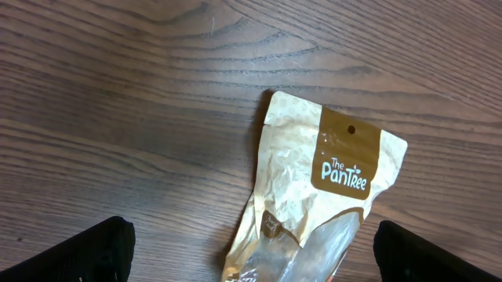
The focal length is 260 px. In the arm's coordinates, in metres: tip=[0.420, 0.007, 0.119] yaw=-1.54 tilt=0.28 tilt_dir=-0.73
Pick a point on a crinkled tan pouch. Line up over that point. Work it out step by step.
Crinkled tan pouch: pixel (330, 157)
Spot straight below the gripper: (221, 144)
Offset right in the image ~ 0.084 m
Offset up in the image ~ -0.007 m
Image right, in the arm's axes = (cos(yaw), sin(yaw)) = (cos(-1.54), sin(-1.54)) = (0.031, -1.000)
Image up, in the arm's axes = (-sin(yaw), cos(yaw)) = (1.000, 0.031)
Move = offset right * image right + offset up * image up = 0.084 * (0.031, -1.000) + (-0.007) * (1.000, 0.031) = (-0.004, -0.084) m
Goal = tip + move = (0.420, 0.007) + (-0.004, -0.084) = (0.416, -0.077) m
Distance to move = sqrt((-0.004)**2 + (-0.084)**2) = 0.084 m
Lined up before the move (within 0.02 m)? 0.084 >= 0.02, so no
